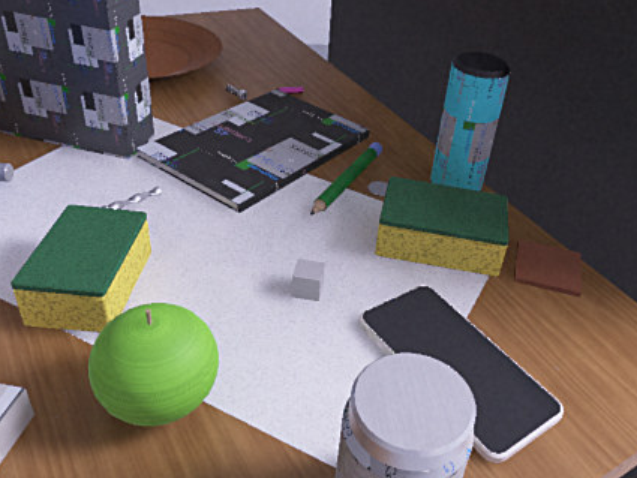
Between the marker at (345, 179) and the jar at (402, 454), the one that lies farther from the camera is the marker.
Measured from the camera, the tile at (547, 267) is 0.534 m away.
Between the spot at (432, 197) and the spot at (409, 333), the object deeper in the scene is the spot at (432, 197).
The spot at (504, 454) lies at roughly 0.384 m from the camera.
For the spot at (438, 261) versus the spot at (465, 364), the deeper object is the spot at (438, 261).
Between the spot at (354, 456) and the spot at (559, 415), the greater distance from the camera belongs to the spot at (559, 415).
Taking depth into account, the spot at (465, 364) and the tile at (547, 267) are 0.149 m apart.
